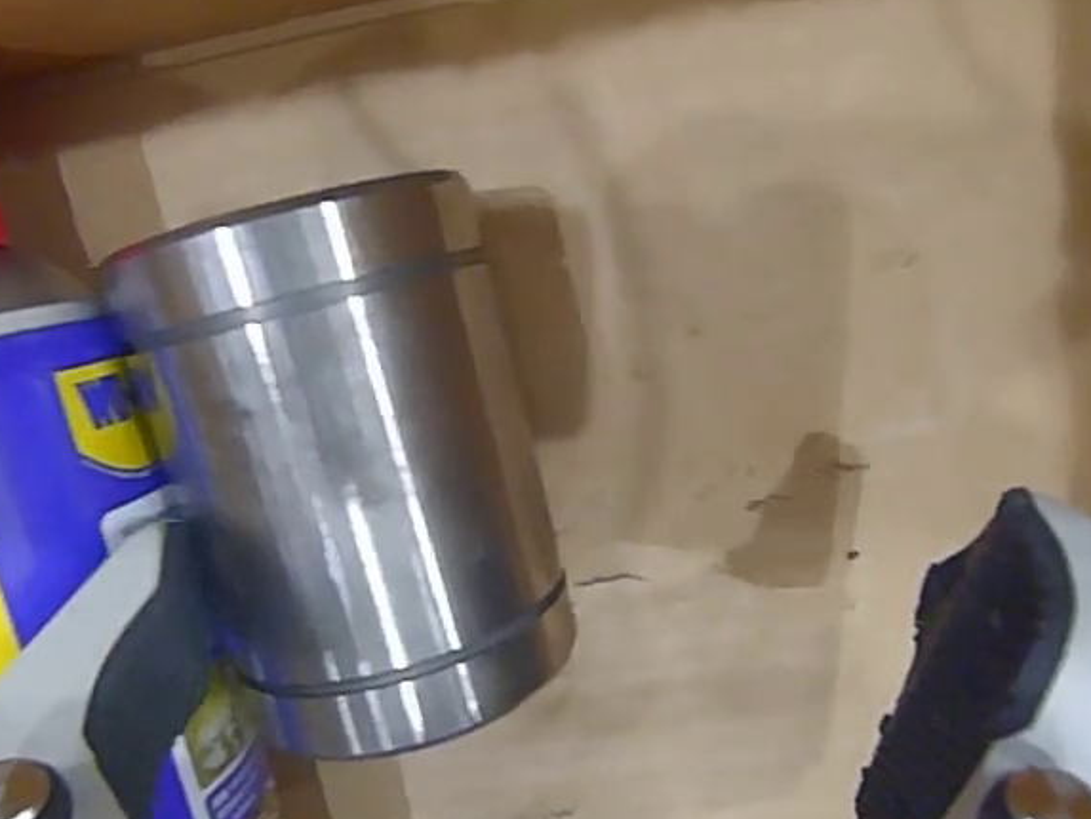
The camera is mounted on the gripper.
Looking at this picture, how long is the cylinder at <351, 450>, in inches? I'd guess 2.7 in.
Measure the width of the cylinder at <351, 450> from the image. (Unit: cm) I'd estimate 4.5 cm.
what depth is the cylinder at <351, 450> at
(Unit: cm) Close to 11.1 cm.
